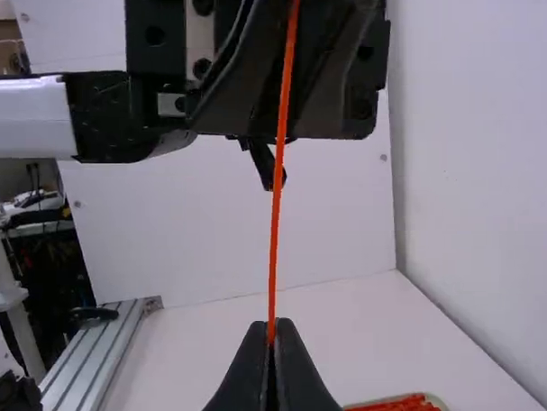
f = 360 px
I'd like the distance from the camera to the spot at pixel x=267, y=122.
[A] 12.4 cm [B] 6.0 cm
[A] 12.4 cm
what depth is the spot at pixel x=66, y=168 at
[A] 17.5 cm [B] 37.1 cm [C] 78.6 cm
[C] 78.6 cm
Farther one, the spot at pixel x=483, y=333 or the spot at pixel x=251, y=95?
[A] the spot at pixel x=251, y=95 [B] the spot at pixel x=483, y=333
[B] the spot at pixel x=483, y=333
